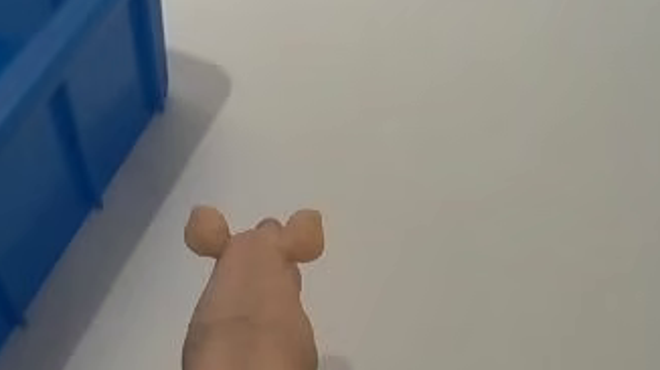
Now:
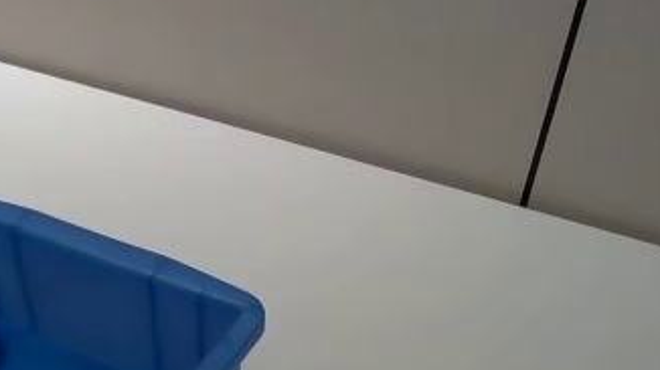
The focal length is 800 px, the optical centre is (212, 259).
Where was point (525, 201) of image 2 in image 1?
out of view
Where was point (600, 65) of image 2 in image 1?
out of view
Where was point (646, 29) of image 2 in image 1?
out of view
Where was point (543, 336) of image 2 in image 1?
out of view
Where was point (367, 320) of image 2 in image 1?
out of view
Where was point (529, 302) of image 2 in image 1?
out of view
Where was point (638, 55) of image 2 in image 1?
out of view
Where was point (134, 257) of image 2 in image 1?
out of view
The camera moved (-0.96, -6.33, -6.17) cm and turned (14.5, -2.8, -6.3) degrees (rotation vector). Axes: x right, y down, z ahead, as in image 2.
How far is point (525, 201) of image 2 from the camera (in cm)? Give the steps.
Same point in image 1: out of view, so can't triangulate
Depth by eye ≈ 49.7 cm
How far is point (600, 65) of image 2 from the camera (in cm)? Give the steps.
Same point in image 1: out of view, so can't triangulate
Depth by eye ≈ 43.1 cm
